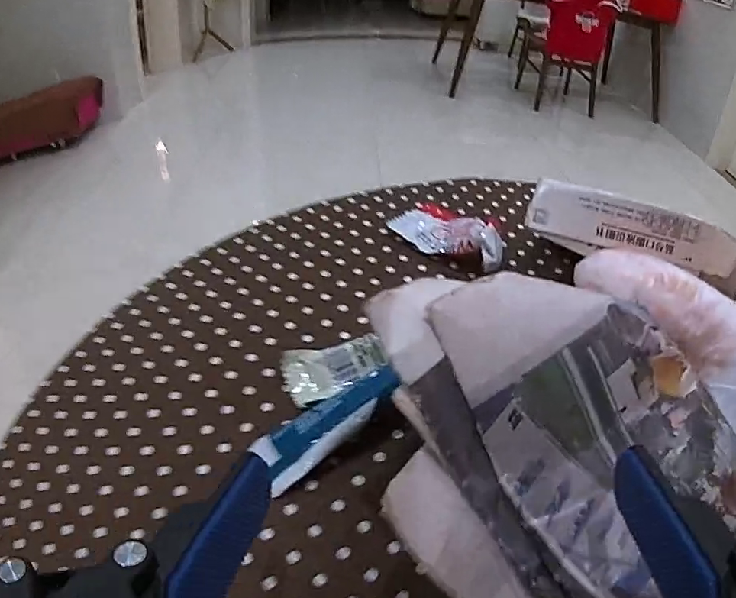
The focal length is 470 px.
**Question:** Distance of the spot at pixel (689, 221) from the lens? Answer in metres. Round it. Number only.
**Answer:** 0.17

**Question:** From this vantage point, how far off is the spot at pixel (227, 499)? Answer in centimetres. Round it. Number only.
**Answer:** 9

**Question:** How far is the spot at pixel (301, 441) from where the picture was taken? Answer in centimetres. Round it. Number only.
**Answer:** 16

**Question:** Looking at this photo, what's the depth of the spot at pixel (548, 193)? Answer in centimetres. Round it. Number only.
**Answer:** 21

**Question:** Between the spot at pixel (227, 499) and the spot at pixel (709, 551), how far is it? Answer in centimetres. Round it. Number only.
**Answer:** 10

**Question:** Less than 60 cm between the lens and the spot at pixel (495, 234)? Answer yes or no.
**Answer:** yes

